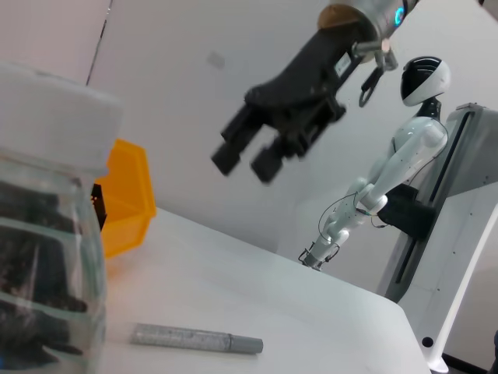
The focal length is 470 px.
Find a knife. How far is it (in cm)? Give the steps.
Location: (195, 339)
Edges: (196, 349), (197, 330)
Size in the image = √((197 - 196)² + (349 - 330)²) = 19 px
True size ≈ 1.5 cm
Distance from the camera = focal length × true size / size in the image = 470 × 1.5 / 19 = 37.1 cm
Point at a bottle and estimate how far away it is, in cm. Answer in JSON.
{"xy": [47, 234], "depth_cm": 11.2}
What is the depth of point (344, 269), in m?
2.498
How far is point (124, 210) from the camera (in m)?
0.485
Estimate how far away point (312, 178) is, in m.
2.533
